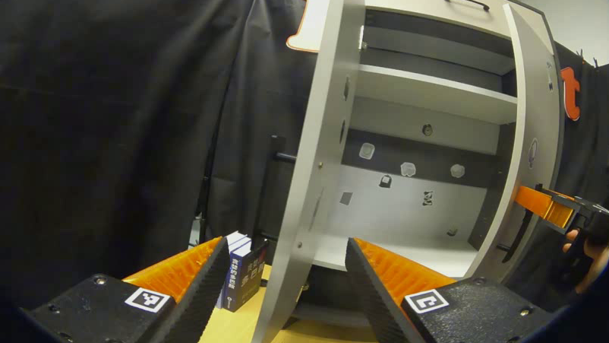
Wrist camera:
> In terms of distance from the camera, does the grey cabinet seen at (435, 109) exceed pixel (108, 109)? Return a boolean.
true
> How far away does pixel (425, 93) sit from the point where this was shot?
480 mm
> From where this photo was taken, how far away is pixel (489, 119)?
538 mm
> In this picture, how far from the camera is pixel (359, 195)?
693 mm
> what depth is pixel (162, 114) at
516 mm
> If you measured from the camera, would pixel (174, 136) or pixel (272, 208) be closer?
pixel (174, 136)
